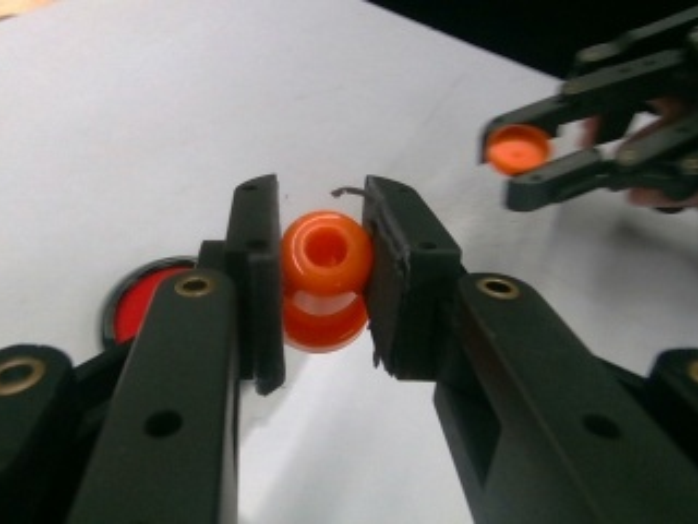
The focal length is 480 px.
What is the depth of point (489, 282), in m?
0.076
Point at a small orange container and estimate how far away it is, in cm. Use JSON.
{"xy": [326, 271], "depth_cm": 9.9}
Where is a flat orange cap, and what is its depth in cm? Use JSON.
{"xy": [518, 151], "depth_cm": 21.6}
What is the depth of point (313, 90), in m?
0.349
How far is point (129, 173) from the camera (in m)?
0.264
